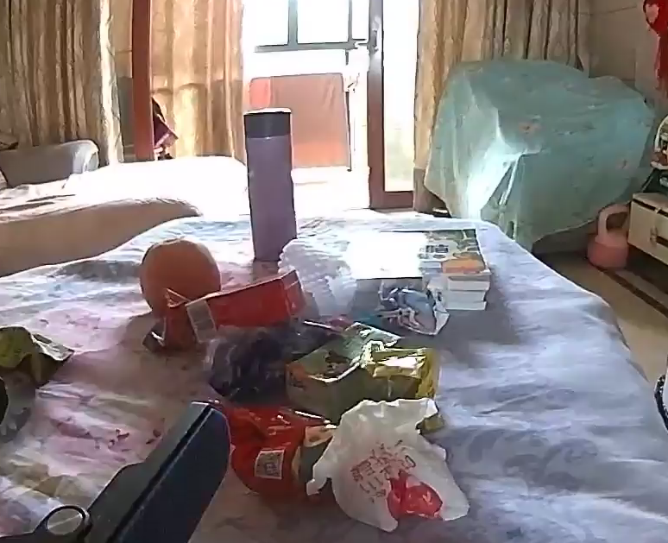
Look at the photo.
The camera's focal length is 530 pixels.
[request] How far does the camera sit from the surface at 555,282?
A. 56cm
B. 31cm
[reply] A
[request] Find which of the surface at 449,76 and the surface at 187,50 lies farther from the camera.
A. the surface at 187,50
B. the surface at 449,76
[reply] A
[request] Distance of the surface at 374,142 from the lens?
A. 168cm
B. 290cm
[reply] B
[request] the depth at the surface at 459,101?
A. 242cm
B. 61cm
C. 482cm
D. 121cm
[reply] A
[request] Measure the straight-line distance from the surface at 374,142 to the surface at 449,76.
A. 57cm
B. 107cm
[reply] A
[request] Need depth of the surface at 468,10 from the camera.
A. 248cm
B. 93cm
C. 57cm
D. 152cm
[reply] A
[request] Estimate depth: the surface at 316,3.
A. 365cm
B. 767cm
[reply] A
